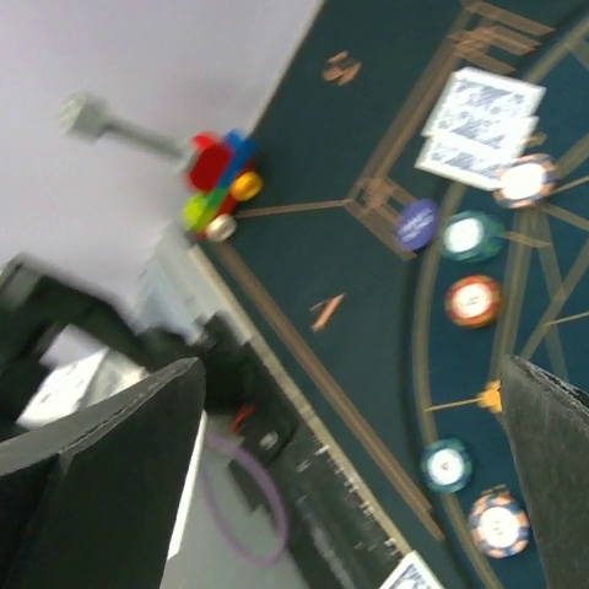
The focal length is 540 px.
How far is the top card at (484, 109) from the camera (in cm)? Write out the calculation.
Actual size ≈ 6.3 cm
Endpoints: (476, 142), (493, 73)
Size in pixels = √((493 - 476)² + (142 - 73)²) = 71 px
Distance = focal length · actual size / size in pixels = 540 · 6.3 / 71 = 47.9 cm
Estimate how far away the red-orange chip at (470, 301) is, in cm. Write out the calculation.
Actual size ≈ 4.6 cm
Endpoints: (446, 301), (501, 301)
Size in pixels = 501 - 446 = 55 px
Distance = focal length · actual size / size in pixels = 540 · 4.6 / 55 = 45.2 cm
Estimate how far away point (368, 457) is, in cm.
49.4
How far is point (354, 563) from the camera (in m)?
0.48
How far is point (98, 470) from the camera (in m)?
0.09
